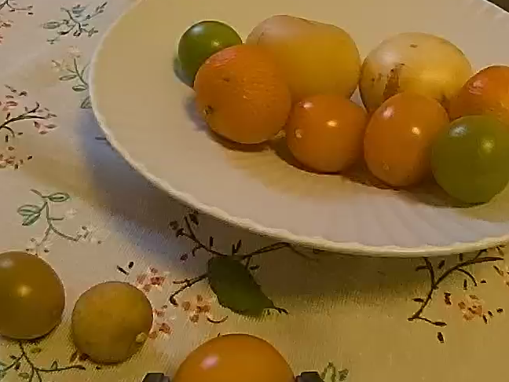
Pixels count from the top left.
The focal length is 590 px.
Operator: Told to pick the object farther right in the photo, which should the robot choose: the orange fruit at (243,99) or the tan round fruit at (111,319)?
Robot: The orange fruit.
Operator: Suppose someone mistakenly exchanged the positions of the orange fruit at (243,99) and the tan round fruit at (111,319). Would the orange fruit at (243,99) end up on the right or left of the tan round fruit at (111,319) from this camera's view?
Robot: Left.
